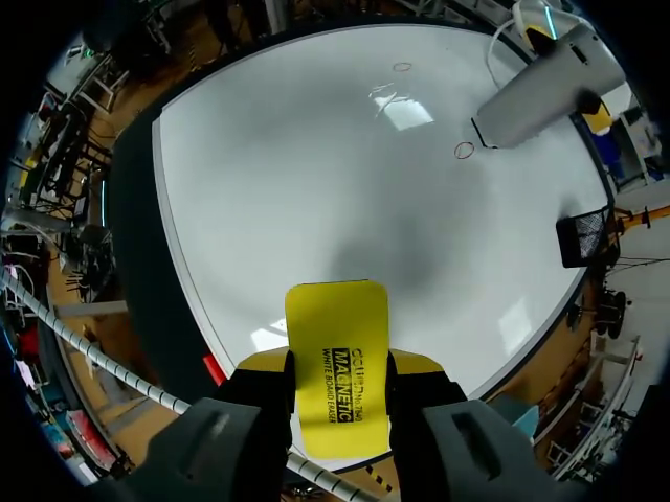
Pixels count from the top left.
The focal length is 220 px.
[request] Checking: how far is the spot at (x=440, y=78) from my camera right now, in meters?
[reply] The depth is 0.224 m.
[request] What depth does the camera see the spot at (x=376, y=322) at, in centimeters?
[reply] 9.8 cm.
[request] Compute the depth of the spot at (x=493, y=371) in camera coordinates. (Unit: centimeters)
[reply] Somewhere near 19.2 cm.
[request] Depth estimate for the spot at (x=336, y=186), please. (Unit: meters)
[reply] 0.204 m or so.
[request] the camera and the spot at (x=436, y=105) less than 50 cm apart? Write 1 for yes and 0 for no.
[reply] 1
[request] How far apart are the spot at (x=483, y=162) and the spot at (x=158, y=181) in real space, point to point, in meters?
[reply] My estimate is 0.413 m.
